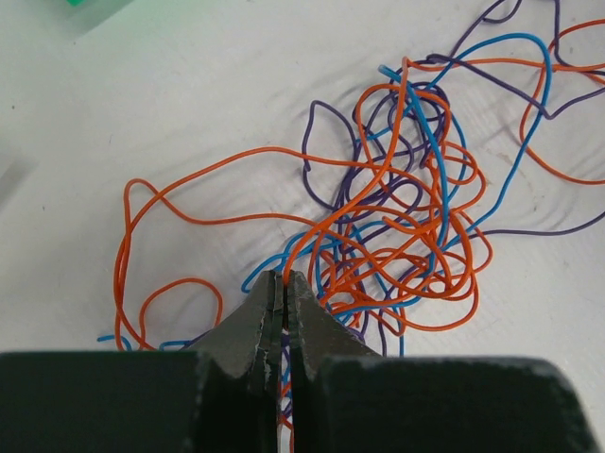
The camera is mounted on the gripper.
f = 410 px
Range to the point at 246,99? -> 19.5 cm
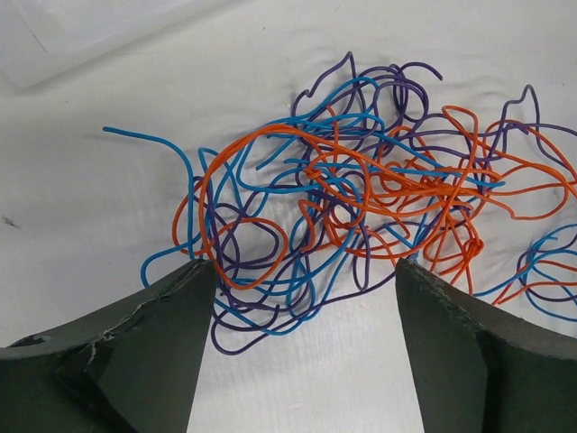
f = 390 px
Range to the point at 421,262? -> 22.6 cm
